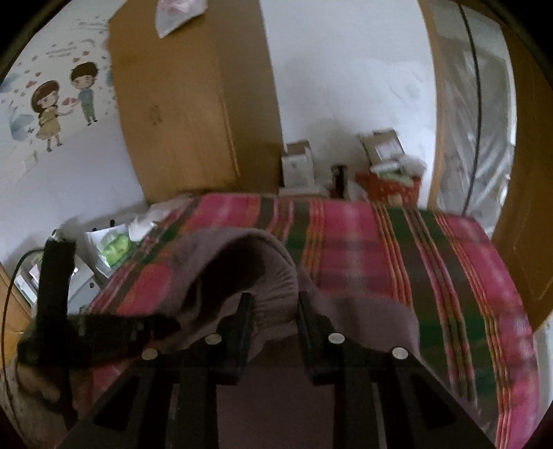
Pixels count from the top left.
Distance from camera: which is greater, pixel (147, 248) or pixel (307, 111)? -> pixel (307, 111)
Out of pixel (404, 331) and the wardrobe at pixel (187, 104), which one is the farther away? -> wardrobe at pixel (187, 104)
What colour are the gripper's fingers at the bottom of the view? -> The gripper's fingers are black.
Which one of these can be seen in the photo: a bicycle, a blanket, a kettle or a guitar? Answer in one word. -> Blanket
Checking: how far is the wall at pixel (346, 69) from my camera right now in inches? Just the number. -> 32.6
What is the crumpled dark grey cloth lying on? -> It is lying on a striped, plaid-patterned cover.
